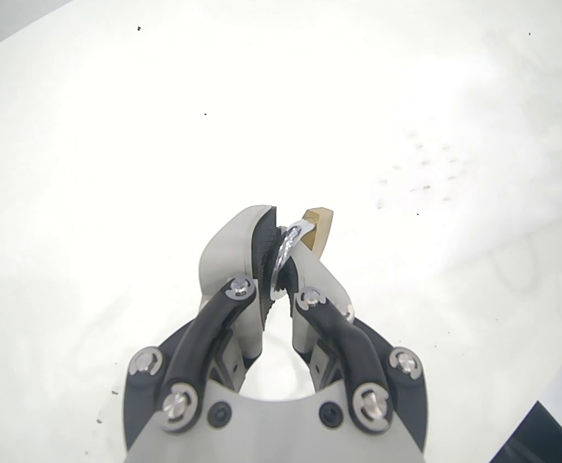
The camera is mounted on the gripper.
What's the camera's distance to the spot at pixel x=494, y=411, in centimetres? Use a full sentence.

From where the picture was taken, the spot at pixel x=494, y=411 is about 22.4 centimeters away.

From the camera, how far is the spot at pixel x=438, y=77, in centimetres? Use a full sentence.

Seen from the camera, the spot at pixel x=438, y=77 lies at a depth of 27.5 centimeters.

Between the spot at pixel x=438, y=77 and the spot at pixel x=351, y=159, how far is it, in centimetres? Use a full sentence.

The spot at pixel x=351, y=159 and the spot at pixel x=438, y=77 sit about 14.6 centimeters from each other.

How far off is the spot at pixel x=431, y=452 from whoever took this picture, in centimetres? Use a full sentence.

The estimated depth of the spot at pixel x=431, y=452 from the camera is 21.2 centimeters.

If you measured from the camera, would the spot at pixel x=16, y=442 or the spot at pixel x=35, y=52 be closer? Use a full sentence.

Between the spot at pixel x=16, y=442 and the spot at pixel x=35, y=52, the one closer to the camera is the spot at pixel x=16, y=442.

